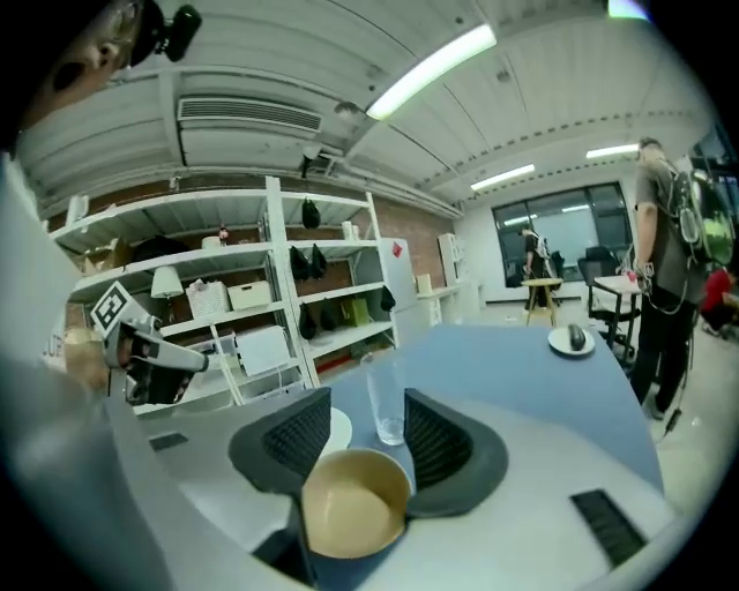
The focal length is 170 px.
**Question:** The point at (479, 368) is less than 0.64 m from camera, true?
(A) Yes
(B) No
**Answer:** A

**Question:** Quick one: depth of the point at (311, 291)?
(A) 0.94 m
(B) 1.85 m
(C) 0.48 m
(D) 0.24 m
**Answer:** B

**Question:** Which sits closer to the camera, the point at (506, 219) or the point at (480, 225), in this frame?
(A) the point at (506, 219)
(B) the point at (480, 225)
**Answer:** A

**Question:** Does the point at (424, 380) appear deeper in the image than the point at (308, 263)?
(A) No
(B) Yes
**Answer:** A

**Question:** depth from camera for the point at (360, 251)
(A) 1.22 m
(B) 1.95 m
**Answer:** B

**Question:** Between the point at (308, 263) and the point at (506, 219), what's the distance?
(A) 9.53 m
(B) 4.58 m
(C) 2.20 m
(D) 19.85 m
**Answer:** B

**Question:** In three-dimensional space, how far apart are the point at (424, 380) and the point at (360, 251)?
(A) 2.92 m
(B) 1.76 m
(C) 4.86 m
(D) 8.06 m
**Answer:** B

